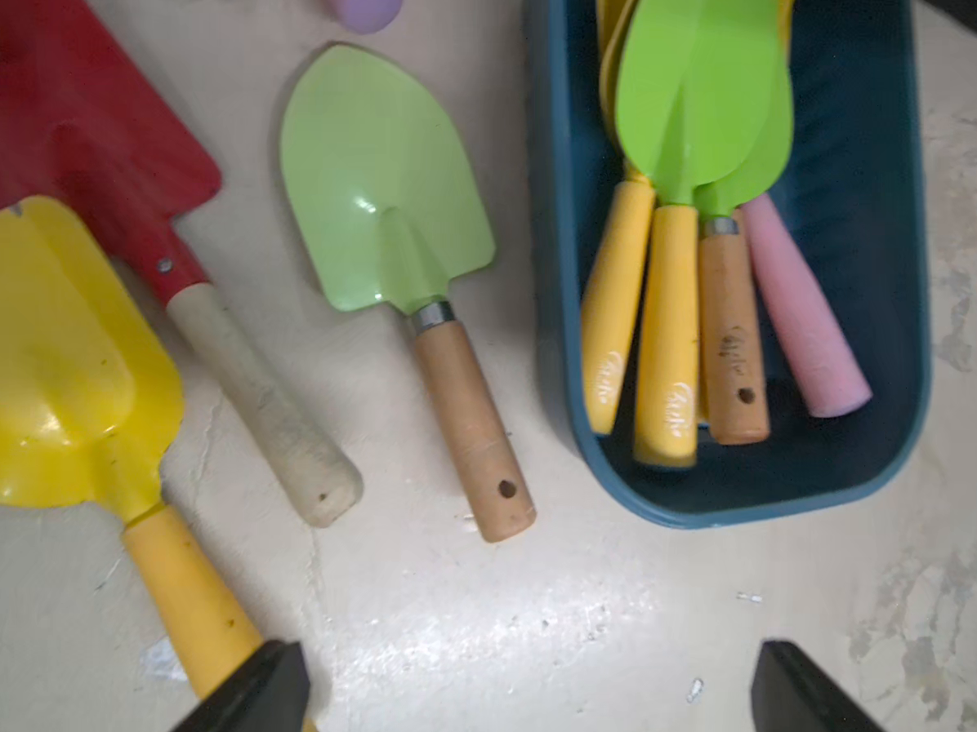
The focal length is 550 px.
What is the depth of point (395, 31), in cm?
22.5
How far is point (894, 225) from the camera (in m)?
0.236
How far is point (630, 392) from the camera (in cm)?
23.7
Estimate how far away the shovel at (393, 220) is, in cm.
19.8
